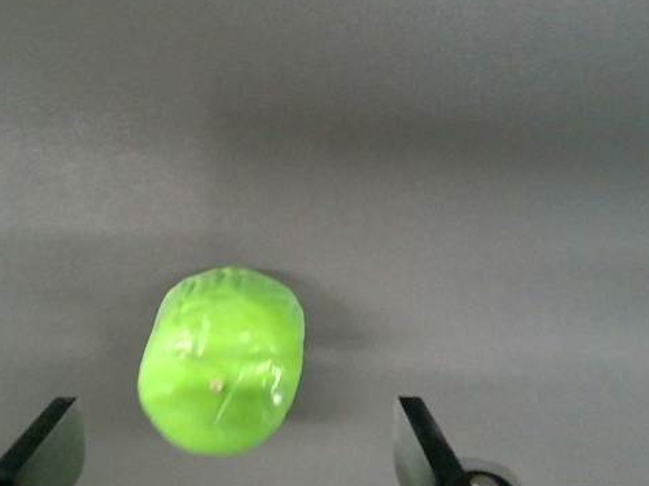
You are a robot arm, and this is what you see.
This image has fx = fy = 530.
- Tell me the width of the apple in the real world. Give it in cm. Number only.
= 6.1
